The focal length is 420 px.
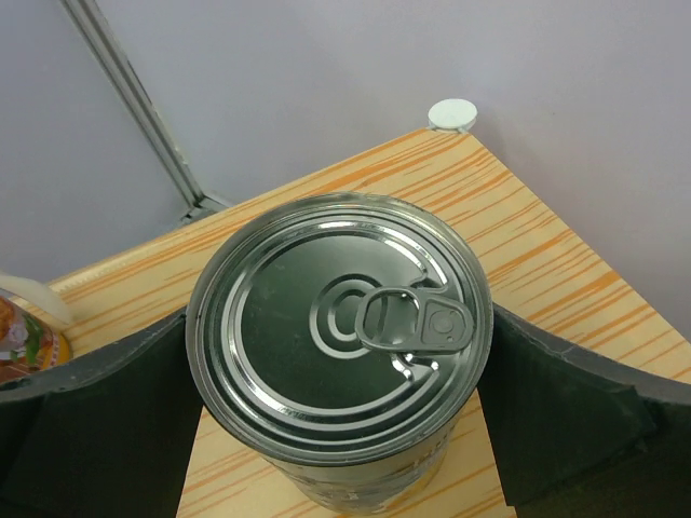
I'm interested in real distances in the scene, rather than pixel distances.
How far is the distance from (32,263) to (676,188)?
32.52 inches

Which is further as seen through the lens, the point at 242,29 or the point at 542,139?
the point at 242,29

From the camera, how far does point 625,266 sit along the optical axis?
0.366 meters

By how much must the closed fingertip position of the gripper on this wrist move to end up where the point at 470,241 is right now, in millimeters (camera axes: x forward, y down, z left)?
(97, -28, -75)

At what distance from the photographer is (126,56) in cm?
64.9

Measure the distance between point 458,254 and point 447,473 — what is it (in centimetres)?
11.4

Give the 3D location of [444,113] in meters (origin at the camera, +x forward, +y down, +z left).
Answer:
(0.319, -0.111, -0.075)

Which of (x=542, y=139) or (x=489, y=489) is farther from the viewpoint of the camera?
(x=542, y=139)

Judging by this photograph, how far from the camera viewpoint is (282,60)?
0.444 meters

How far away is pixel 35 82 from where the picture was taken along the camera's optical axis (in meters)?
0.586

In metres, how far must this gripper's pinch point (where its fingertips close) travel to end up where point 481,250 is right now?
0.124

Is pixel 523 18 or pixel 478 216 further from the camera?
pixel 523 18

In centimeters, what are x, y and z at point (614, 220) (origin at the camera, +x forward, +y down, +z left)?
(34.6, -3.3, -22.3)

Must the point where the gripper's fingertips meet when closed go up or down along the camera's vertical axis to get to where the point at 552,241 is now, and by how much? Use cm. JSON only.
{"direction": "up", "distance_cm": 2.8}

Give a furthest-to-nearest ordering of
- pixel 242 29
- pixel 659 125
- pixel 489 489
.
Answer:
pixel 242 29 → pixel 659 125 → pixel 489 489

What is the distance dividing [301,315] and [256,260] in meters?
0.022

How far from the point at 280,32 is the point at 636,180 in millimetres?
346

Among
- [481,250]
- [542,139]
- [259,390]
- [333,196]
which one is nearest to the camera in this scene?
[259,390]

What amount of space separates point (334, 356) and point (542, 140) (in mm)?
308

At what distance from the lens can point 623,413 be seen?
0.212 feet

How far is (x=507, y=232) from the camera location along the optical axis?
0.807 feet

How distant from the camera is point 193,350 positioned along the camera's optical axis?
0.107 metres

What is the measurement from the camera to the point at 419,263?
0.113 m

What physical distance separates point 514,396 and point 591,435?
0.109 ft

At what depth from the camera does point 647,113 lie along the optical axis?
28.0 cm

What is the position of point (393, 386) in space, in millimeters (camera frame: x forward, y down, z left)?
(97, 29, -11)

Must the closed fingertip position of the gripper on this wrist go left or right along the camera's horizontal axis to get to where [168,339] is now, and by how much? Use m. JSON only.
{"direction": "left", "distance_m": 0.043}
